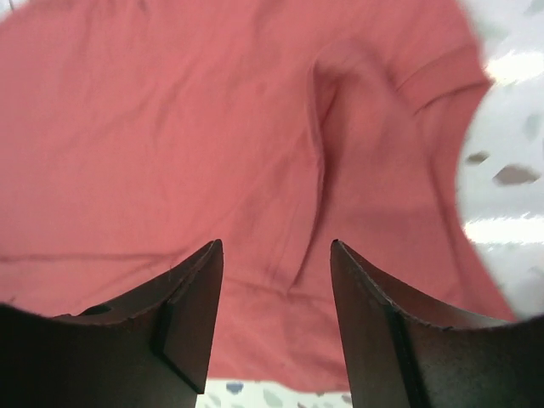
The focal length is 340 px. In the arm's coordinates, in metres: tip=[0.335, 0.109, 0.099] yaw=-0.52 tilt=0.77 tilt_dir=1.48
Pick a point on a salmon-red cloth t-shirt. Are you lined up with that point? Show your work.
Salmon-red cloth t-shirt: pixel (276, 127)
Where the gripper would land, going straight down: (327, 211)
Offset right in the image ≈ -0.038 m
Offset up in the image ≈ 0.058 m
Image right, in the arm's axes = (cos(yaw), sin(yaw)) = (cos(-0.52), sin(-0.52)) = (0.868, -0.497)
Image up, in the arm's axes = (-sin(yaw), cos(yaw)) = (0.497, 0.868)
Move = offset right × image right + offset up × image up = -0.038 × (0.868, -0.497) + 0.058 × (0.497, 0.868) = (-0.004, 0.069) m
Goal = tip + move = (0.335, 0.109) + (-0.004, 0.069) = (0.331, 0.178) m
Distance to move = √((-0.004)² + 0.069²) = 0.069 m
Lined up (within 0.02 m)? 0.069 ≥ 0.02, so no
